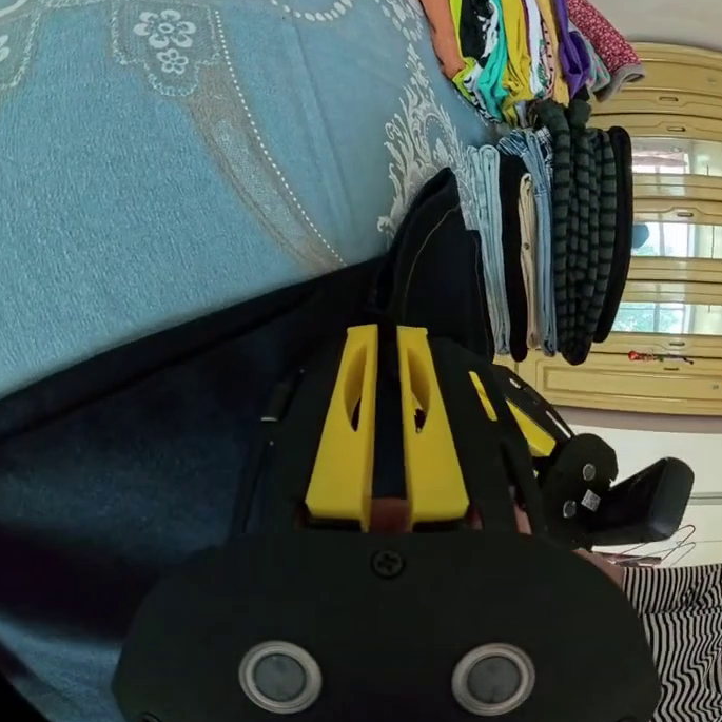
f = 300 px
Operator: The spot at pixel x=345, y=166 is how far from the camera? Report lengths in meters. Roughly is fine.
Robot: 0.20 meters
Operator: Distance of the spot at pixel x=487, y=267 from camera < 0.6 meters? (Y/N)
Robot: Y
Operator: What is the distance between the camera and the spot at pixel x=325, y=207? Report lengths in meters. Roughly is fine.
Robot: 0.19 meters
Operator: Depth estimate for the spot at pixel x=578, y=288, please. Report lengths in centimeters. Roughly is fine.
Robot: 41 centimeters
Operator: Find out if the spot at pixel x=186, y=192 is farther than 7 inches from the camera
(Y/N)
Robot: N
